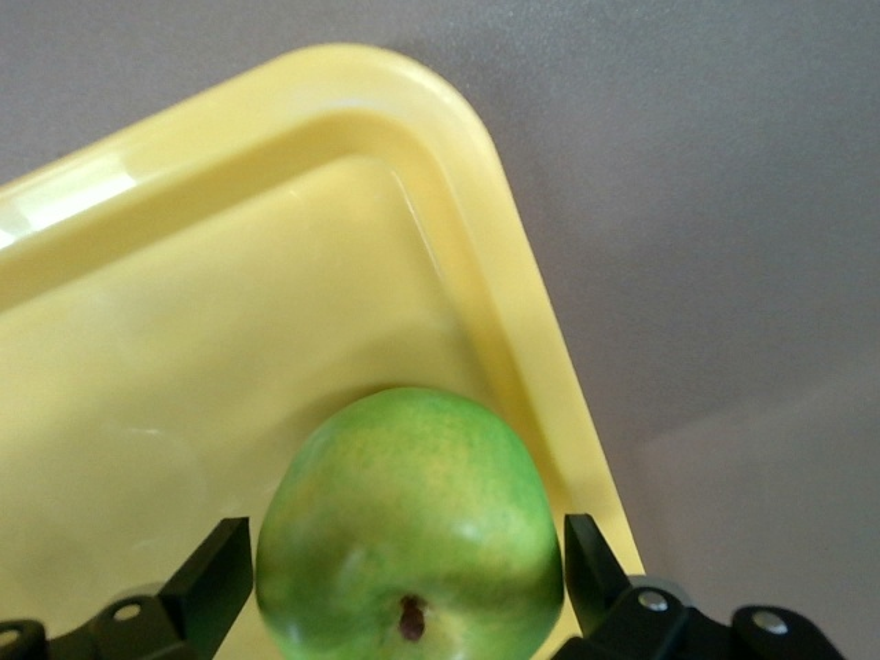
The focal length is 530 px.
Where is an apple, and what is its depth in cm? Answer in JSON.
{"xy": [414, 536], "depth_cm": 11.9}
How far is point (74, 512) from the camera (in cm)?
17.8
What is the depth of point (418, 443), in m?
0.131
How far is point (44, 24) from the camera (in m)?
0.133
